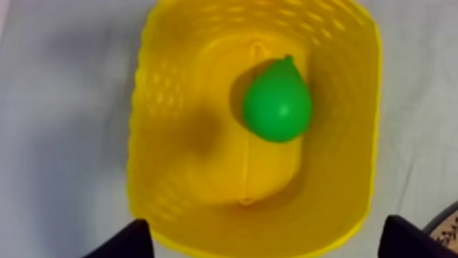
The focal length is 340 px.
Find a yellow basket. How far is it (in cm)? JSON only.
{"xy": [249, 202], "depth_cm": 36.5}
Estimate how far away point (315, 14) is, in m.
0.290
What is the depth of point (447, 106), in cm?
38.0
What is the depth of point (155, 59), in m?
0.253
